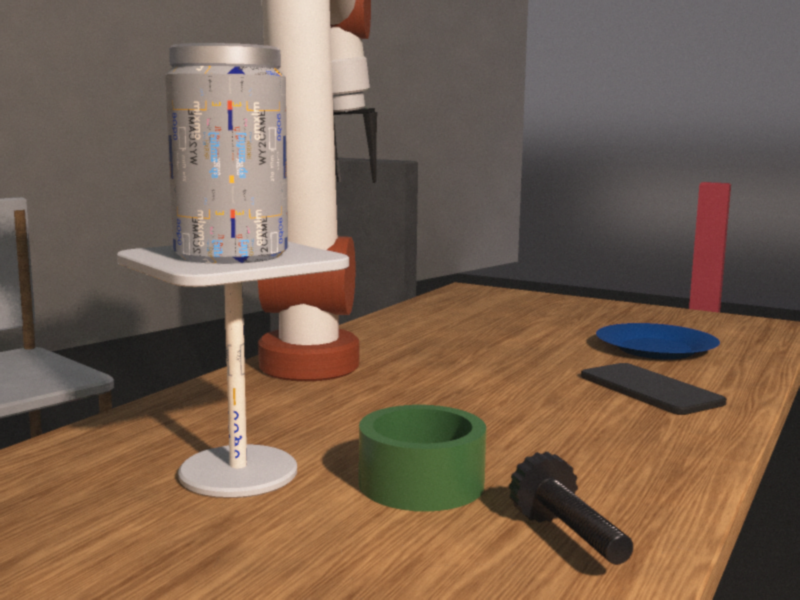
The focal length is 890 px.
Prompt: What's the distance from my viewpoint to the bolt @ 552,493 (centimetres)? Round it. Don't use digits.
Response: Sixty-one centimetres

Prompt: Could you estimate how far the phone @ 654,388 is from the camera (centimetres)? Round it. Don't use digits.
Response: Ninety-one centimetres

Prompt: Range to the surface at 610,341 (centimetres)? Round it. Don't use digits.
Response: One hundred eight centimetres

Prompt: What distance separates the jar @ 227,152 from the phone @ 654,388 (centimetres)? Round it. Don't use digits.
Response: Fifty-two centimetres

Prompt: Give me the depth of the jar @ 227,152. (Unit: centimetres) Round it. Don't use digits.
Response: Sixty-one centimetres

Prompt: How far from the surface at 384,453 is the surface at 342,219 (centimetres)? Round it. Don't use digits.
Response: One hundred sixty-seven centimetres

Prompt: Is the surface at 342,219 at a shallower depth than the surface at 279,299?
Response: No

